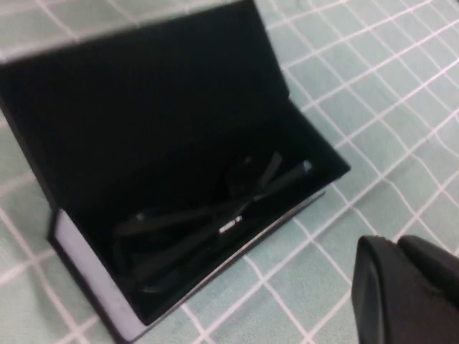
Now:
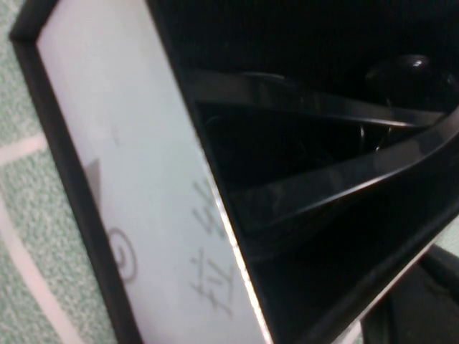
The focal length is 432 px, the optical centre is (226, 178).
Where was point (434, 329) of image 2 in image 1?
on the gripper
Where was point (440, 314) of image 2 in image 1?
on the gripper
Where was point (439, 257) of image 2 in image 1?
on the gripper
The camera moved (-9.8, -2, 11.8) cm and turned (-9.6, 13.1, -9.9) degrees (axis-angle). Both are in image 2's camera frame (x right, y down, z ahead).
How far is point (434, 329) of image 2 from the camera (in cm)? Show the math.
Match in image 1: it moves with the camera, so can't triangulate
Depth by eye ≈ 6.8 cm
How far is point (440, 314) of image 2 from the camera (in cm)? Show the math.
Match in image 1: it moves with the camera, so can't triangulate
Depth by eye ≈ 7.2 cm
